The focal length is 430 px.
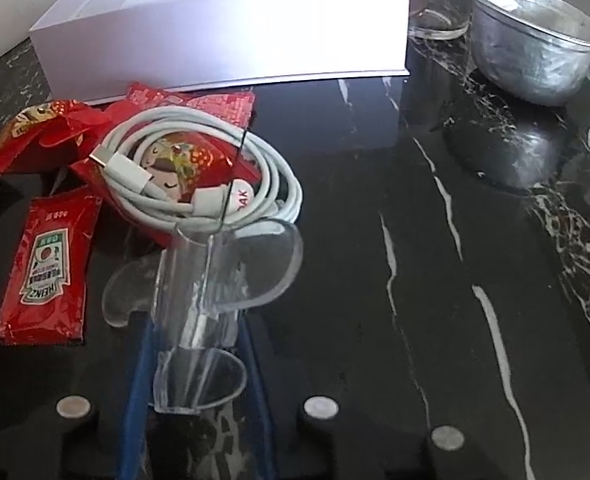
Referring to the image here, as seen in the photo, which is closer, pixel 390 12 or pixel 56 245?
pixel 56 245

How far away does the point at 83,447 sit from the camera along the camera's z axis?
0.07 meters

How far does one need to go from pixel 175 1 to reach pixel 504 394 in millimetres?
230

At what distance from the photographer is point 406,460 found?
0.243ft

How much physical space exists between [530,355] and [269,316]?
9.6 cm

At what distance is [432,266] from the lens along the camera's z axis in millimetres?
157

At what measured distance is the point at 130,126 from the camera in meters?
0.15

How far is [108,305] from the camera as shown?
0.14 metres

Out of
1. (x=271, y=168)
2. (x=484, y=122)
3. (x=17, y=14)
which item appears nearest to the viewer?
(x=271, y=168)

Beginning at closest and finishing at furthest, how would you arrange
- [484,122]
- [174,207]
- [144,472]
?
[144,472] < [174,207] < [484,122]

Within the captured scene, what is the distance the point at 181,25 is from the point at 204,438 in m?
0.20

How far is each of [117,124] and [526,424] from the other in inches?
7.58

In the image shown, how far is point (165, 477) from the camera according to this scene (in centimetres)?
10.7

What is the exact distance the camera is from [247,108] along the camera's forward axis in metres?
0.21

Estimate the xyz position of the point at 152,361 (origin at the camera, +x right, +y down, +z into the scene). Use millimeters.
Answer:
(-37, 33, 106)

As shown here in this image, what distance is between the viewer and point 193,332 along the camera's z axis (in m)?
0.12

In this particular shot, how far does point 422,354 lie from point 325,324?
0.04 meters

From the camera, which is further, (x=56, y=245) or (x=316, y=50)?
(x=316, y=50)

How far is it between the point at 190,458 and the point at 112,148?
0.11 meters

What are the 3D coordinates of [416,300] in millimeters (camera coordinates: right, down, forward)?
(44, 21, 148)

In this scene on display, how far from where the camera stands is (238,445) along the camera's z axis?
11.5 cm

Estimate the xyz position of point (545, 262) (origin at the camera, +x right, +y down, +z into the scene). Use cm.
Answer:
(10.6, 1.1, 15.6)

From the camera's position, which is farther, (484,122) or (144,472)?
(484,122)
